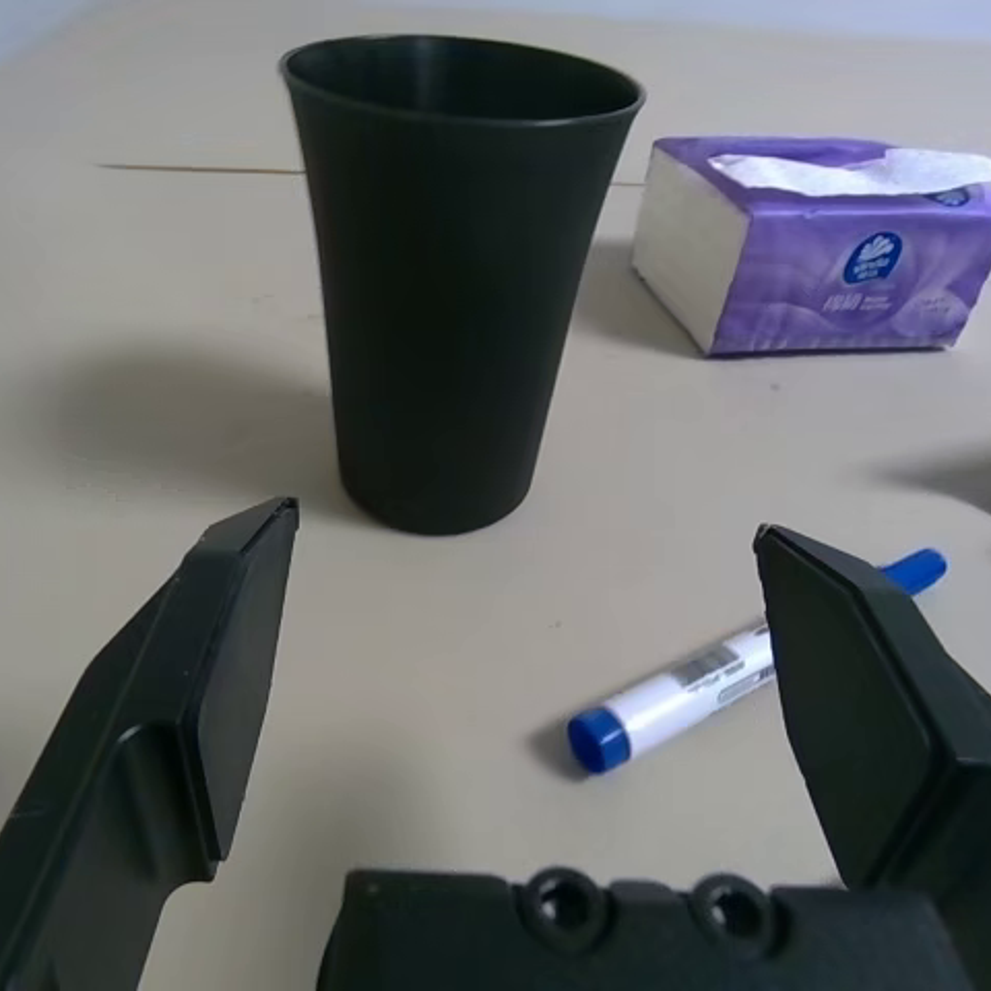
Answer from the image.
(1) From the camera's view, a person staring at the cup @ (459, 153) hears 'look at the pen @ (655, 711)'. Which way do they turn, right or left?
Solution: right
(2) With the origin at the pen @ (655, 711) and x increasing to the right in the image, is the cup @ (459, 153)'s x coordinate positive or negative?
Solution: negative
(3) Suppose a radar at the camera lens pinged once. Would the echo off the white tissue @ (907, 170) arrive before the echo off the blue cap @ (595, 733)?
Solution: no
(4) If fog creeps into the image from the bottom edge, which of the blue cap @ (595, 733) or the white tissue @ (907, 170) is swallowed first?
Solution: the blue cap
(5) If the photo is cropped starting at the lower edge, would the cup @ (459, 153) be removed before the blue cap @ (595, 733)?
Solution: no
